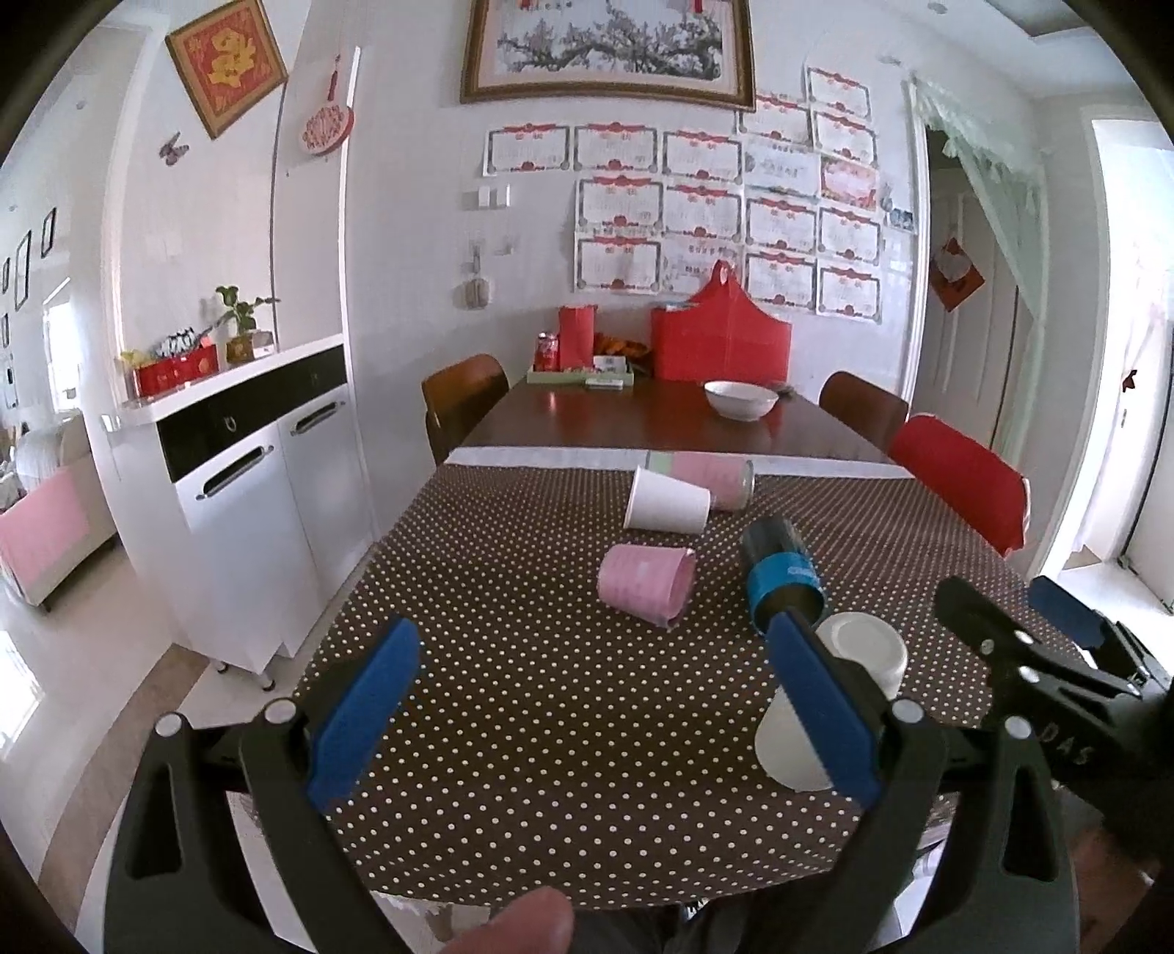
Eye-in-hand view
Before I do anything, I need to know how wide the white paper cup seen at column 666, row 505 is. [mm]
59 mm
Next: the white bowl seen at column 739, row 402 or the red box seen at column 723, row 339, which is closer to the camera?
the white bowl
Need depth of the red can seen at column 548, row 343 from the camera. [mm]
1279 mm
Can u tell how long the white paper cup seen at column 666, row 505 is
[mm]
92 mm
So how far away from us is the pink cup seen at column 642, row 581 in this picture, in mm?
362 mm
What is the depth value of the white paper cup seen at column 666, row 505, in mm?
494 mm
